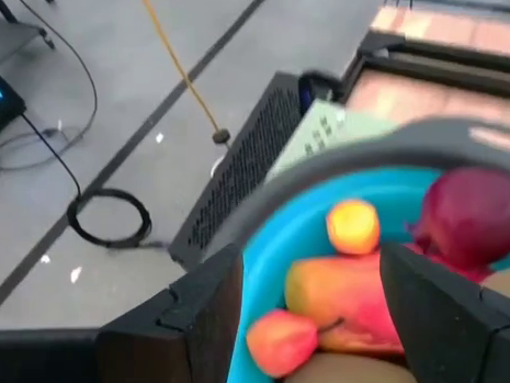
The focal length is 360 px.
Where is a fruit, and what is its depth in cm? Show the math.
Pixel: (282, 335)
Edge pixels: (255, 360), (309, 319)
Size in the image = sqrt((309 - 255)^2 + (360 - 319)^2) = 68 px
Actual size: about 3.2 cm
Distance from the camera = focal length * actual size / size in the image = 360 * 3.2 / 68 = 16.9 cm
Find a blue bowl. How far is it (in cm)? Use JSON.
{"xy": [287, 237], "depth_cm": 20.0}
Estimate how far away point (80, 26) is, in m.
2.464
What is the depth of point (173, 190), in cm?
157.4
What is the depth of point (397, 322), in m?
0.094
